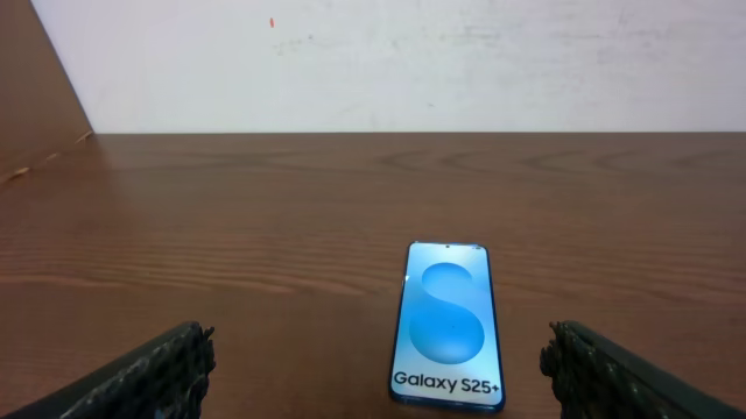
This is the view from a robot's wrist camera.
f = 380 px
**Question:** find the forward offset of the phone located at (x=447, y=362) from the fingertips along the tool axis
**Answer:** 115mm

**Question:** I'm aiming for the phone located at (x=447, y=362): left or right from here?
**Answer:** right

